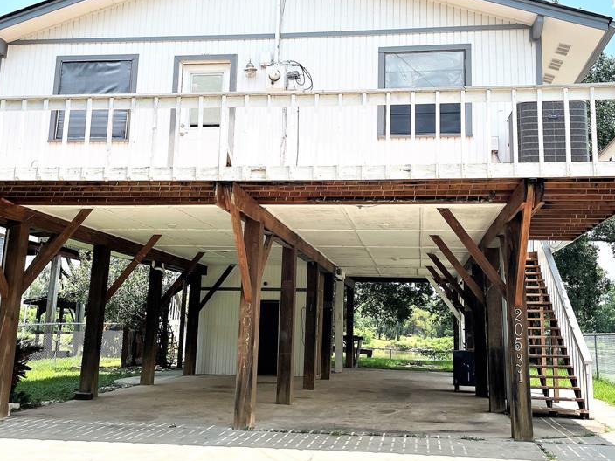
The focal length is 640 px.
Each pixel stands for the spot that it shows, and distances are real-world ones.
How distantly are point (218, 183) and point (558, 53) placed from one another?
5.72m

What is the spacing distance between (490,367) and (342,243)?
3449mm

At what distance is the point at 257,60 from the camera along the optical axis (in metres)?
9.56

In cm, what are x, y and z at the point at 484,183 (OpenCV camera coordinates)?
(198, -52, 711)

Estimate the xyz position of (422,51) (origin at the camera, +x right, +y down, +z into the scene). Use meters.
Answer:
(1.66, -2.59, 9.19)

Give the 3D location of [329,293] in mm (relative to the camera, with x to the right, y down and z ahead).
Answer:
(585, 1641, 16799)

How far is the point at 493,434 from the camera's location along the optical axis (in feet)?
27.6

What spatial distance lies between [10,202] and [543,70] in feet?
26.0

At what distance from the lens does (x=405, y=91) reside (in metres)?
7.12

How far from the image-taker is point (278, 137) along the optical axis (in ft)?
29.2

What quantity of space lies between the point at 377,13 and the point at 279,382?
6411mm

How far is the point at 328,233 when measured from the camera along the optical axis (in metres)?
11.1

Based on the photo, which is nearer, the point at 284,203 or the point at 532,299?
the point at 284,203

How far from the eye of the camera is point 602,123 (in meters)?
21.8

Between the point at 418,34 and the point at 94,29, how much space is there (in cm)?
508

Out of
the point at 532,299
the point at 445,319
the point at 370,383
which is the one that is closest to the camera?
the point at 532,299

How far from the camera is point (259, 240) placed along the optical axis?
8764mm

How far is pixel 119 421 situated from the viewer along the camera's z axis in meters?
9.26

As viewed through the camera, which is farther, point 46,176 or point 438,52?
point 438,52

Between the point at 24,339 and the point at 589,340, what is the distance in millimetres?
13700

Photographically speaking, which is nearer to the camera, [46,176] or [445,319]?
[46,176]

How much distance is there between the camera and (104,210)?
950cm

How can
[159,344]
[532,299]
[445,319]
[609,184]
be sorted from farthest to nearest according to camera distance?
[445,319], [159,344], [532,299], [609,184]
